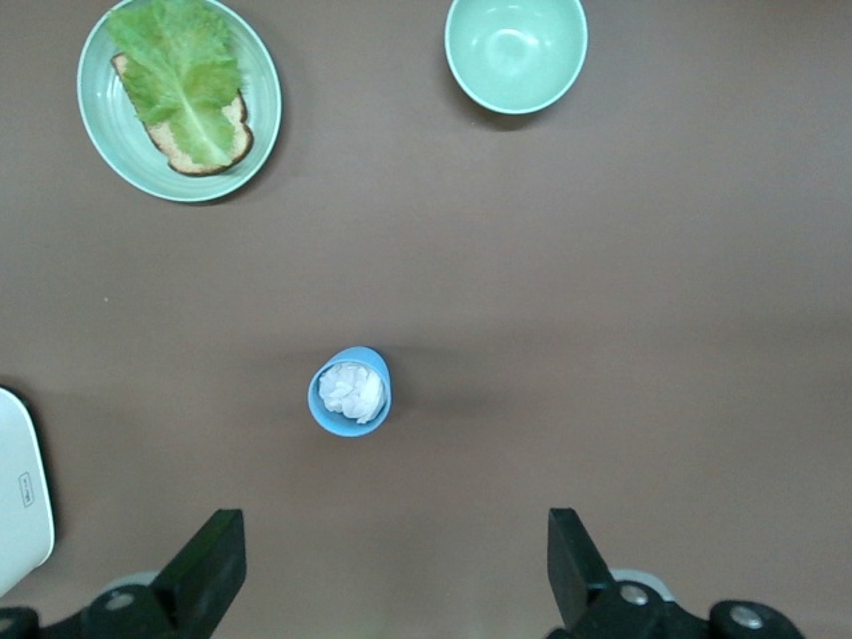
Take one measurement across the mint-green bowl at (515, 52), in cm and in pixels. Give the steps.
Physical size ≈ 13.2 cm
Opposite edges: (447, 57), (585, 57)
Size in the image = 585 - 447 = 138 px
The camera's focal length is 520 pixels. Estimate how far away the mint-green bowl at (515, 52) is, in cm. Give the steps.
Distance = focal length * physical size / size in the image = 520 * 13.2 / 138 = 49.7 cm
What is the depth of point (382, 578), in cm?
65.0
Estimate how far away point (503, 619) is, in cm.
66.6
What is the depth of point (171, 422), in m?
0.604
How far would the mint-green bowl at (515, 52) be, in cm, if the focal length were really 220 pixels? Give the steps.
Distance = focal length * physical size / size in the image = 220 * 13.2 / 138 = 21.0 cm
